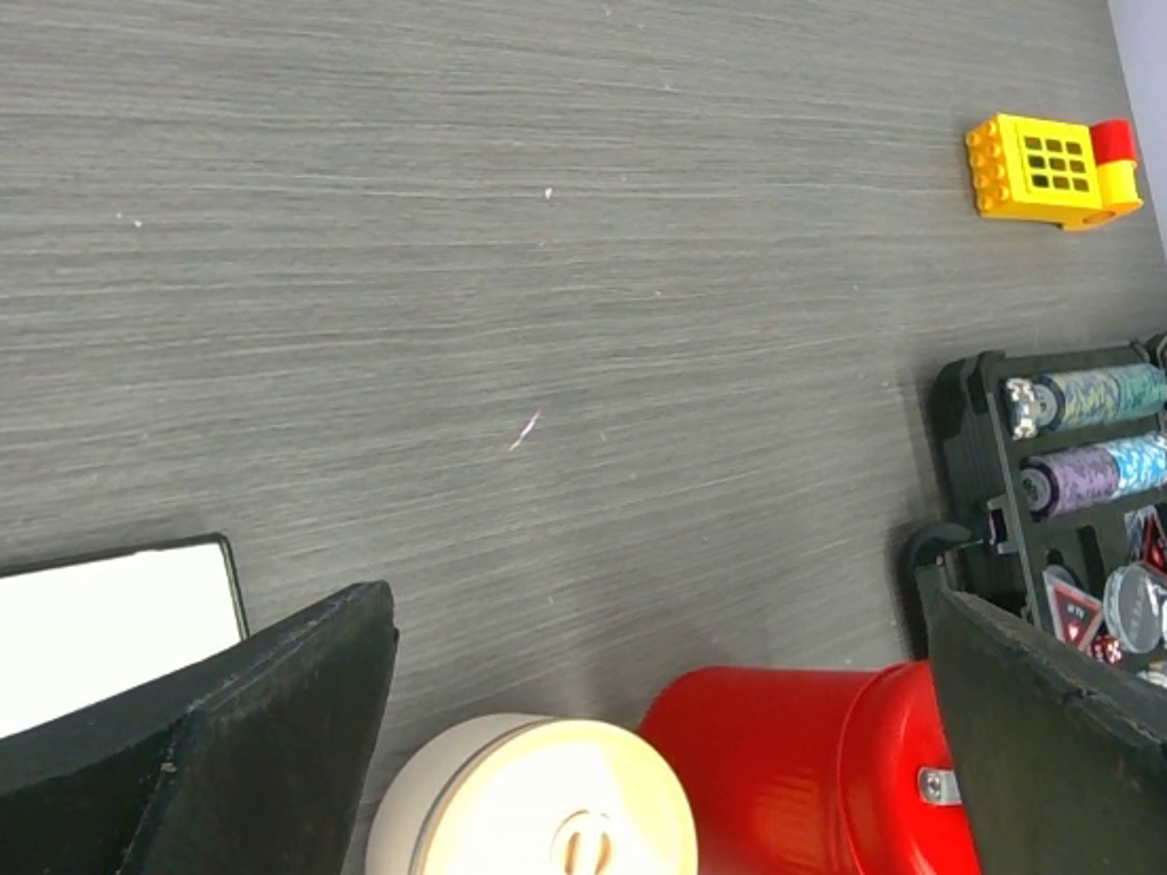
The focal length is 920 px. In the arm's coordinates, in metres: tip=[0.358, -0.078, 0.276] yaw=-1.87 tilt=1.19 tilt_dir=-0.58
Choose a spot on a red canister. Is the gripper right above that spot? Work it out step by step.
Red canister: at (795, 749)
Spot straight below the gripper: (295, 659)
Gap right in the picture ≈ 0.162 m
Gap up in the picture ≈ -0.034 m
Picture right, in the arm's axes = (cos(yaw), sin(yaw)) = (cos(-1.87), sin(-1.87)) = (-0.295, -0.956)
Picture up, in the arm's axes = (-sin(yaw), cos(yaw)) = (0.956, -0.295)
Move = gap right · picture right + gap up · picture up = 0.162 · (-0.295, -0.956) + (-0.034) · (0.956, -0.295) = (-0.080, -0.145) m
Target = tip + move = (0.358, -0.078) + (-0.080, -0.145) = (0.278, -0.223) m
Length of the move = √((-0.080)² + (-0.145)²) = 0.166 m
Lined up (within 0.02 m)? 0.166 ≥ 0.02, so no
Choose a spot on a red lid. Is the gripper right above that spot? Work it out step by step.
Red lid: at (908, 833)
Spot straight below the gripper: (295, 659)
Gap right in the picture ≈ 0.166 m
Gap up in the picture ≈ -0.060 m
Picture right, in the arm's axes = (cos(yaw), sin(yaw)) = (cos(-1.87), sin(-1.87)) = (-0.295, -0.956)
Picture up, in the arm's axes = (-sin(yaw), cos(yaw)) = (0.956, -0.295)
Move = gap right · picture right + gap up · picture up = 0.166 · (-0.295, -0.956) + (-0.060) · (0.956, -0.295) = (-0.106, -0.141) m
Target = tip + move = (0.358, -0.078) + (-0.106, -0.141) = (0.252, -0.219) m
Length of the move = √((-0.106)² + (-0.141)²) = 0.176 m
Lined up (within 0.02 m)? 0.176 ≥ 0.02, so no
